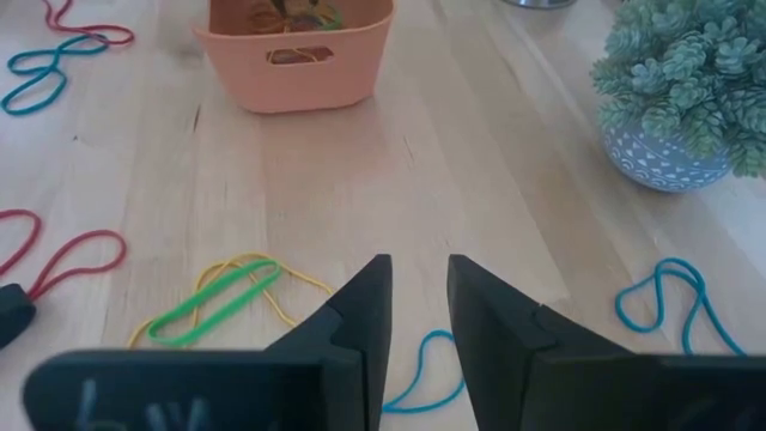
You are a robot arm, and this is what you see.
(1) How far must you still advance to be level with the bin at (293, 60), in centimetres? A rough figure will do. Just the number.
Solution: 20
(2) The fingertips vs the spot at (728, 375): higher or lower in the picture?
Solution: higher
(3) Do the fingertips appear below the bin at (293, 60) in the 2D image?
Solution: yes
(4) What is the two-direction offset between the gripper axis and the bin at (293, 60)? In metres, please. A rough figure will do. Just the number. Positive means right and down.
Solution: [-0.07, -0.06]
